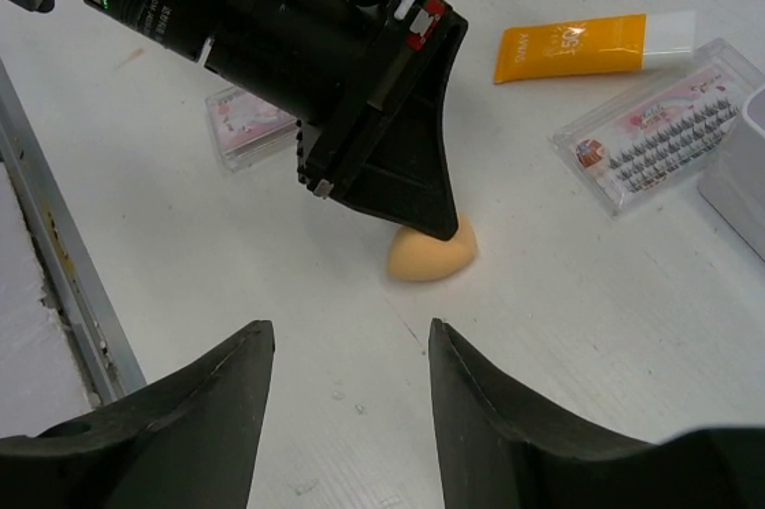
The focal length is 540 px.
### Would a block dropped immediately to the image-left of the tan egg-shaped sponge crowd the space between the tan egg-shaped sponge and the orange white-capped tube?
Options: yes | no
no

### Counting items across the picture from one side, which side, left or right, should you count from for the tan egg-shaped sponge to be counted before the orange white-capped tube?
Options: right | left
left

